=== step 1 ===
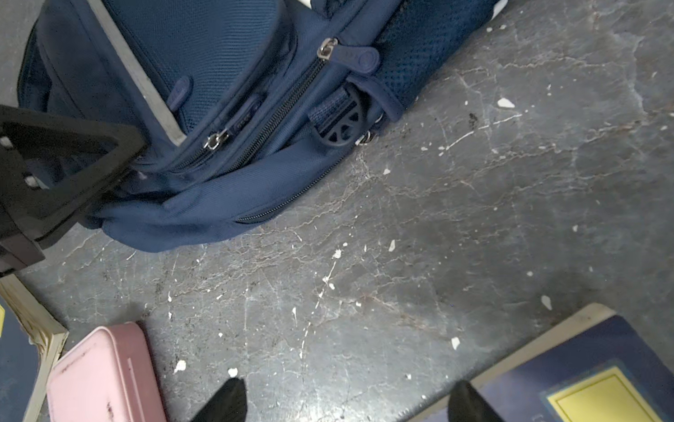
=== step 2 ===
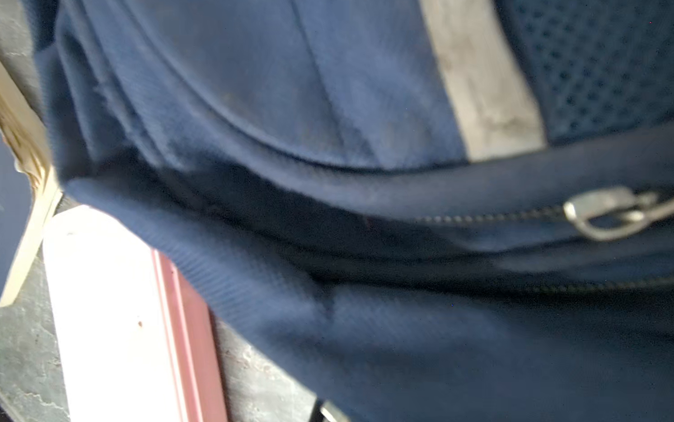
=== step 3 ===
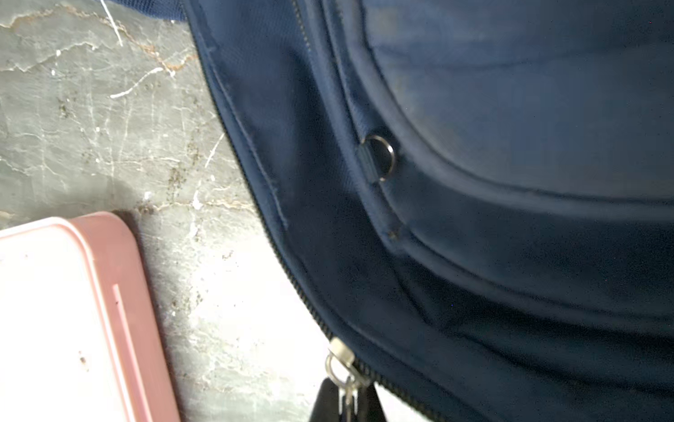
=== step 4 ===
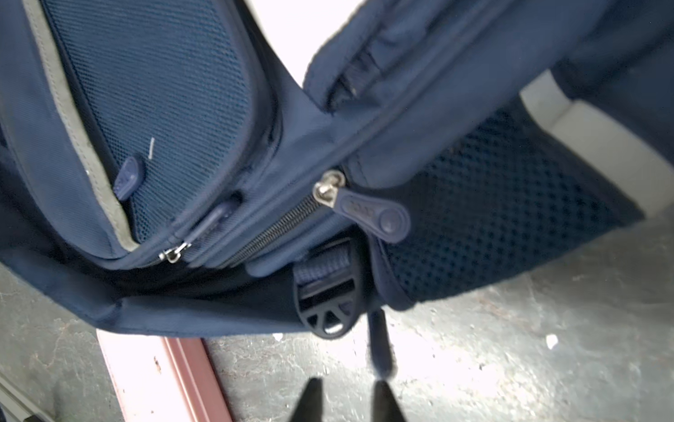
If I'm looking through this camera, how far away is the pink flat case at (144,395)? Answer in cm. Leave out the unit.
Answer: 23.2
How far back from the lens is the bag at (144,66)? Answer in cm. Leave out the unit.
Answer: 13.9
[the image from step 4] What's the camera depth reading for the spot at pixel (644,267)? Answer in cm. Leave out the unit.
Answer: 11.4
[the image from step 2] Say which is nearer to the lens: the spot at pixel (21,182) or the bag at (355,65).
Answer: bag at (355,65)
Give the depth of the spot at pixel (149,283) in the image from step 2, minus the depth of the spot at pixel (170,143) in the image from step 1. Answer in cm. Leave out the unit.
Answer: -5.6
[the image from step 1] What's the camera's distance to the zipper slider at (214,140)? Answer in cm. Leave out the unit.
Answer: 19.2
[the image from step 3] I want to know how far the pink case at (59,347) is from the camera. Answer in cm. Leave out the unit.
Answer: 14.2
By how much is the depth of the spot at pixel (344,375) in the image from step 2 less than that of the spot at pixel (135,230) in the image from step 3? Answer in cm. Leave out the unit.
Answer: 9.3
